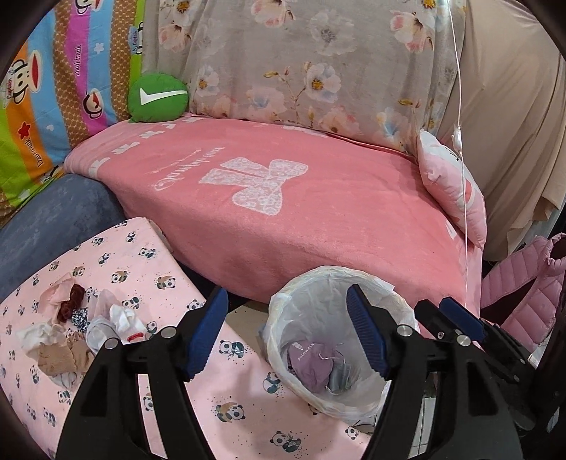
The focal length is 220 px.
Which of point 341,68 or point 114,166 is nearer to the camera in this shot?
point 114,166

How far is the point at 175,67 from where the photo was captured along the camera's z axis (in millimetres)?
791

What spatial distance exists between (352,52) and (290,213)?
0.705 m

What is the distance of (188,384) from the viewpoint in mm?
203

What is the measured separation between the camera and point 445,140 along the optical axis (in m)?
0.661

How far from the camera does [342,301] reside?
0.409m

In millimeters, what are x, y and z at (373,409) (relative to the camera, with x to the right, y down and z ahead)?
(107, 220, 188)

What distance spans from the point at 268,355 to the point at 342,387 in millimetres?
241

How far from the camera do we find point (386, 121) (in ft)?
2.434

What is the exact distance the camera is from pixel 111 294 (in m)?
0.241

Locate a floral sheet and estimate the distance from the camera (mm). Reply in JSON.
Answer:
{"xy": [311, 60], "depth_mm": 659}

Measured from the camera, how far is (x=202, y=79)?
2.654 ft

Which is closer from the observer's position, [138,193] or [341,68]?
[138,193]

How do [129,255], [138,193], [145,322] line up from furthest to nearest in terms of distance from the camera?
[138,193] > [129,255] > [145,322]

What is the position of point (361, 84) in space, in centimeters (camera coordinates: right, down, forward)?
(28.3, -57.2, 67.1)

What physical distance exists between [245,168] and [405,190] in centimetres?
46.3

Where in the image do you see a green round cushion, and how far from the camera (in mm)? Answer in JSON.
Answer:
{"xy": [157, 98], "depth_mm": 797}

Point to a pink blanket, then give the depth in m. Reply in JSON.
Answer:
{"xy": [283, 198], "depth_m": 0.464}

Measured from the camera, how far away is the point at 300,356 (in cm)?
41.9

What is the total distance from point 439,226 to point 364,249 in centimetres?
28.7
